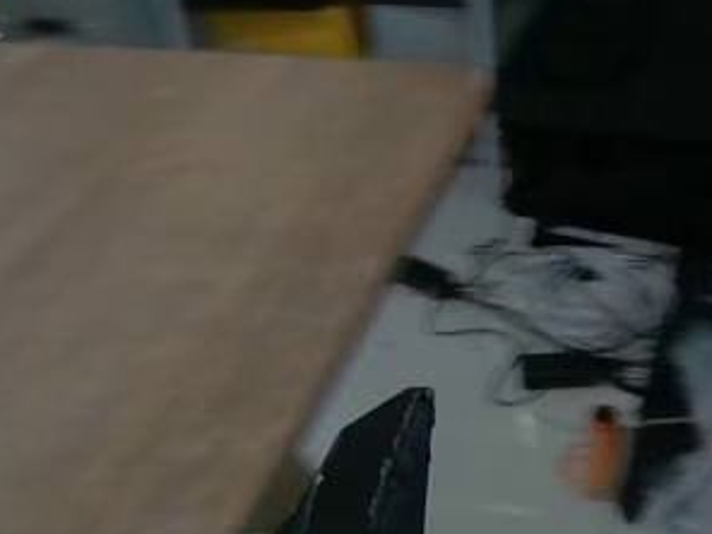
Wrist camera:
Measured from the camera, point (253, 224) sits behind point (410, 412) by 34.8 centimeters.
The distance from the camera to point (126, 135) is 52.6 centimeters.
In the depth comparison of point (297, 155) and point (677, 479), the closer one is point (297, 155).
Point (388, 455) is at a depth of 9.2 centimeters.
